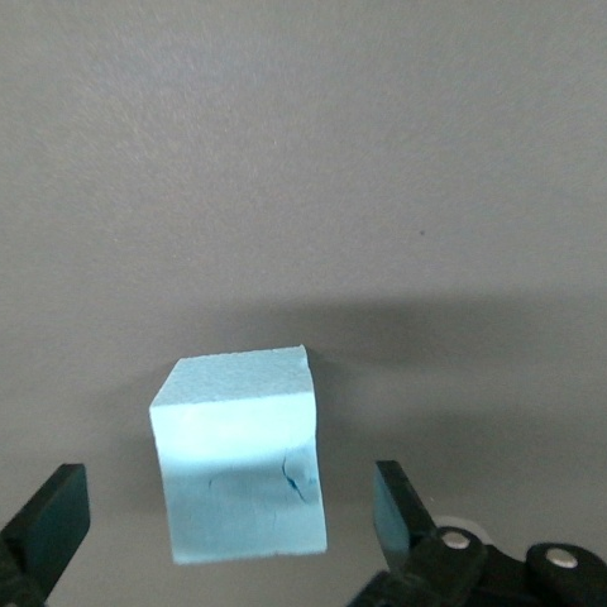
Looking through the wrist camera, do I go up or down to face the block head-on?
Move up in the image.
If I'm looking through this camera, how far away is the block?
16.4 cm from the camera.
